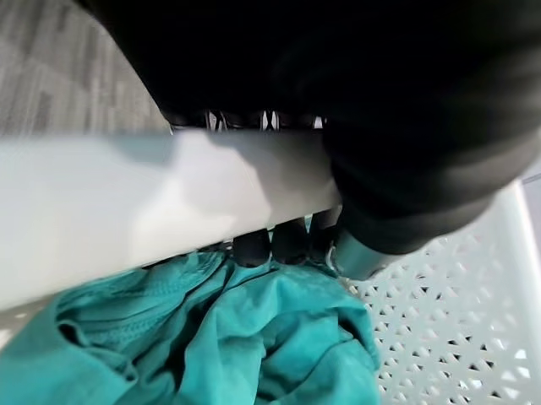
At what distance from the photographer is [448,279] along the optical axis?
18.4cm

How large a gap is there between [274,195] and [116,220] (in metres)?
0.047

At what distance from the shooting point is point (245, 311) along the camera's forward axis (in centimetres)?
15.5

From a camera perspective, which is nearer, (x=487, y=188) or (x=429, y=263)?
(x=487, y=188)

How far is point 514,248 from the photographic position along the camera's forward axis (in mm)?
159

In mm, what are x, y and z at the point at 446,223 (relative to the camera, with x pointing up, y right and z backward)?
(-1, 40, -62)

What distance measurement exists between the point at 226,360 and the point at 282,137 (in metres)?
0.119

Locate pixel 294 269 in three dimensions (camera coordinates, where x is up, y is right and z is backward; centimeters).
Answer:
(-3.4, 1.2, -17.2)

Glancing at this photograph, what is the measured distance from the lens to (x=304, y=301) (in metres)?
0.178

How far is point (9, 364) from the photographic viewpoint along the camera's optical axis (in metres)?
0.115

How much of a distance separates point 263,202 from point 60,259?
0.055 meters

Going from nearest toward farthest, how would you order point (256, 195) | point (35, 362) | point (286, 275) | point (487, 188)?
point (487, 188)
point (256, 195)
point (35, 362)
point (286, 275)

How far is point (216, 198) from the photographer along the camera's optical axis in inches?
3.06

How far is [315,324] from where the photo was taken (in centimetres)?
17.4

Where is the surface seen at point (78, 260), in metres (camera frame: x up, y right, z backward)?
(-0.010, -0.047, -0.063)

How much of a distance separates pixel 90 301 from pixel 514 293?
0.798ft

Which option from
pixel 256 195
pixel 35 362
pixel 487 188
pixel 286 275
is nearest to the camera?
pixel 487 188

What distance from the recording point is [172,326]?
5.80 inches

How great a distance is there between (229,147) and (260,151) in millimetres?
10

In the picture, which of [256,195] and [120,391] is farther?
[120,391]

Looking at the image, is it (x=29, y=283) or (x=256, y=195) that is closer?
(x=29, y=283)

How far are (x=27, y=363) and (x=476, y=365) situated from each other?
0.841 ft

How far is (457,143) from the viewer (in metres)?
0.047
